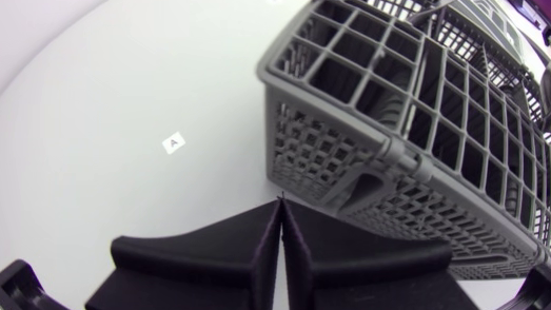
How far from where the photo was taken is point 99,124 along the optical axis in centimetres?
19.6

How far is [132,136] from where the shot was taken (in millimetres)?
193

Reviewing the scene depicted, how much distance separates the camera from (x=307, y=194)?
0.548 feet

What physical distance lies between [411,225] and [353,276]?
106 millimetres

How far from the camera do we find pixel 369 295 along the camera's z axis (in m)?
0.04

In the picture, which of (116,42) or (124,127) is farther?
(116,42)

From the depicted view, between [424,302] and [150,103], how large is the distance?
24.4 centimetres

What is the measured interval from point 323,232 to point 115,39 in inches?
13.63

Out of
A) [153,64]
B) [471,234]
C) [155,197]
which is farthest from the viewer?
[153,64]

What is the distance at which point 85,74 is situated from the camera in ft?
0.73

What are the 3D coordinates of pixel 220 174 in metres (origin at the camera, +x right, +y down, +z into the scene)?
(-0.043, 0.016, 0.185)

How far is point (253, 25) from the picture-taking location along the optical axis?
255mm

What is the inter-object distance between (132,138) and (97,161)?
45mm

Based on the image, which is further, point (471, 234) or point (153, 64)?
point (153, 64)

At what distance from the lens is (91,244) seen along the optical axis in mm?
153

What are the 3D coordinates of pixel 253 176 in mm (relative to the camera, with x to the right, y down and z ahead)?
(-17, 17, 185)

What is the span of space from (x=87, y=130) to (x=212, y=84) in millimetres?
145

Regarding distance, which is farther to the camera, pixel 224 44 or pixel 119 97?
pixel 224 44

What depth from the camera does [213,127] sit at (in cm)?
20.0

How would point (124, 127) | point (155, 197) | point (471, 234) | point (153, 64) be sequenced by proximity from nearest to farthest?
point (471, 234) < point (155, 197) < point (124, 127) < point (153, 64)

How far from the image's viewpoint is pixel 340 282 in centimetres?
4.1

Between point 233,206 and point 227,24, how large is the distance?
212 mm

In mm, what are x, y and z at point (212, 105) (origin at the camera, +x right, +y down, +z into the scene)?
(-58, -44, 209)
